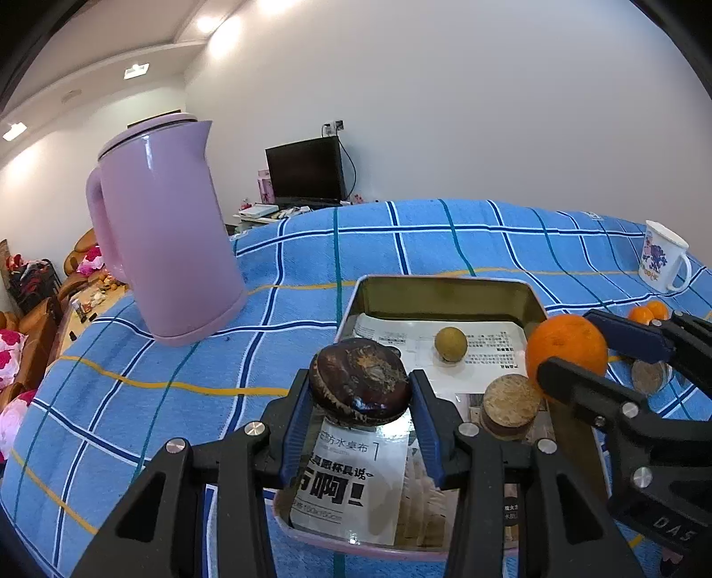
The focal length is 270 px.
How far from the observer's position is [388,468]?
0.446ft

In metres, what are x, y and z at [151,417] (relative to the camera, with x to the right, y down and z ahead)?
(-0.171, 0.092, 0.163)

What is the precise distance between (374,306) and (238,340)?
5.14 inches

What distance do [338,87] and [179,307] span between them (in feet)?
6.057

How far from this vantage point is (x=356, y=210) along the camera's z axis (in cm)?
36.7

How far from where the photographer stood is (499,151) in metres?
1.065

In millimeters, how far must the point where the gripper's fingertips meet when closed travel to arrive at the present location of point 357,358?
26

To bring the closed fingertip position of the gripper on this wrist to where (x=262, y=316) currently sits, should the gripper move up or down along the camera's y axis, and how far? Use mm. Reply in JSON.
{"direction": "up", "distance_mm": 24}

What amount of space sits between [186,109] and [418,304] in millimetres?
4664

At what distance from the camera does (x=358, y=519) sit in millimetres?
110

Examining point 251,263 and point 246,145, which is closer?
point 251,263

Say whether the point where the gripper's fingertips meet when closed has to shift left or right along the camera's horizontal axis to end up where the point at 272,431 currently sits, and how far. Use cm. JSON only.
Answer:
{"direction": "left", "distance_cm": 2.7}

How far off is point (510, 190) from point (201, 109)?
145.38 inches

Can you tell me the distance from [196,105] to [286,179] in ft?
8.208

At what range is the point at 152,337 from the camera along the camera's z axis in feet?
0.850

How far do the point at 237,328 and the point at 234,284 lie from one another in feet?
0.182

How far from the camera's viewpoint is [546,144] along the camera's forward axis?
2.913ft

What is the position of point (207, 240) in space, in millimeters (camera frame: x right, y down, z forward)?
(-151, -66, 237)

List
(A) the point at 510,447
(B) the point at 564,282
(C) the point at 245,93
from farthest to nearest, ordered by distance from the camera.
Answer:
(C) the point at 245,93
(B) the point at 564,282
(A) the point at 510,447

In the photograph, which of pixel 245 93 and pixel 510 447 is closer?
pixel 510 447

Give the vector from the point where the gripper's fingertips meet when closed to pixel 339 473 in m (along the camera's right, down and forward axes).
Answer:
(-0.010, 0.058, 0.001)

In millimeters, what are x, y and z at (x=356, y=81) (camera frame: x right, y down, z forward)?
(-15, -1410, 1282)

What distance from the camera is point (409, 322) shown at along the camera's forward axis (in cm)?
24.3

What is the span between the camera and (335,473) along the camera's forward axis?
13.2cm

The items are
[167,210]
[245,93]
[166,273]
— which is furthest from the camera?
[245,93]

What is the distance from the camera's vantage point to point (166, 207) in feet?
0.623

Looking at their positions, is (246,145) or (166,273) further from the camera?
(246,145)
